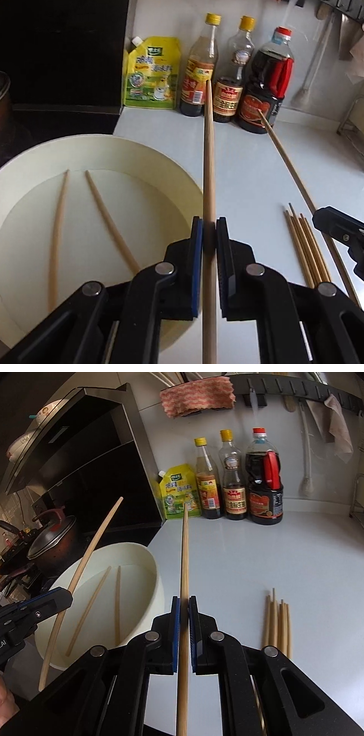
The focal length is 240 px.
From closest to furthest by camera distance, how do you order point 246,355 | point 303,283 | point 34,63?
1. point 246,355
2. point 303,283
3. point 34,63

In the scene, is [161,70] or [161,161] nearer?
[161,161]

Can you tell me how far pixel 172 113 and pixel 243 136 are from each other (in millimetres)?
179

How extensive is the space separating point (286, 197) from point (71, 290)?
367 mm

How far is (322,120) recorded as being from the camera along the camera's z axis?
609mm

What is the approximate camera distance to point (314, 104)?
57.9 cm

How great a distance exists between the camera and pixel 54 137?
0.430m

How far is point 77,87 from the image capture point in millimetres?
466

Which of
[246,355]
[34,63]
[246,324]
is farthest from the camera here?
[34,63]

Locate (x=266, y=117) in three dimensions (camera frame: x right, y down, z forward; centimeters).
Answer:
(19.5, -15.0, 50.1)

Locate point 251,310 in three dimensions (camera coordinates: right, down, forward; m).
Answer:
(0.022, 0.044, 0.068)

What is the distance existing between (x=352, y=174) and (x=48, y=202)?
0.647 m

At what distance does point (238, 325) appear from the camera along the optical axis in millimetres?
230

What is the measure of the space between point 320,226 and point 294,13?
532 mm

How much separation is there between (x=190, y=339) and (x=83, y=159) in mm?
276

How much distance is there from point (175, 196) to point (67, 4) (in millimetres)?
437

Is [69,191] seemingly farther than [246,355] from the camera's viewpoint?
Yes

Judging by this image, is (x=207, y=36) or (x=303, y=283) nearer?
(x=303, y=283)

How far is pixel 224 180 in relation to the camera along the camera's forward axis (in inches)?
15.89

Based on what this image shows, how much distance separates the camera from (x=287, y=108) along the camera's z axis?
59.1cm

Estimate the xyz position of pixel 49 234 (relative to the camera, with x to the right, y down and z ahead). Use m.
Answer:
(-0.165, 0.066, 0.252)

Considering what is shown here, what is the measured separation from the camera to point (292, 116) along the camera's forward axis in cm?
60.4

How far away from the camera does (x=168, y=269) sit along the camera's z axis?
81 mm
